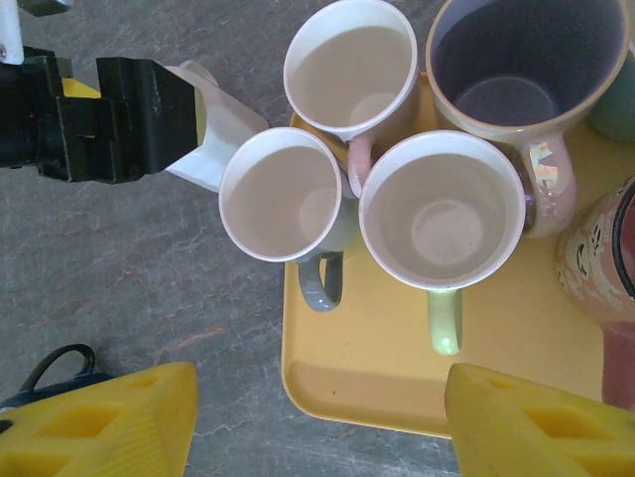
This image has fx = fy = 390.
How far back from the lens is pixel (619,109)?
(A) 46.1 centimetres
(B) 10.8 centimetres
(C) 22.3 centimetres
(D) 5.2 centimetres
C
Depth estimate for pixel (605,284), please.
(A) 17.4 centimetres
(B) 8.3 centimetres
A
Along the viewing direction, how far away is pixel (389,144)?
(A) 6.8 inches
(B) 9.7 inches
B
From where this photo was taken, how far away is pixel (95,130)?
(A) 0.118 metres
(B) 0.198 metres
B
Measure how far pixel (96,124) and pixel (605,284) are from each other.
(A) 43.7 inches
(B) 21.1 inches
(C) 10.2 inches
C
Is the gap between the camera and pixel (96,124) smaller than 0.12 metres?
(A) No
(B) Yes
A
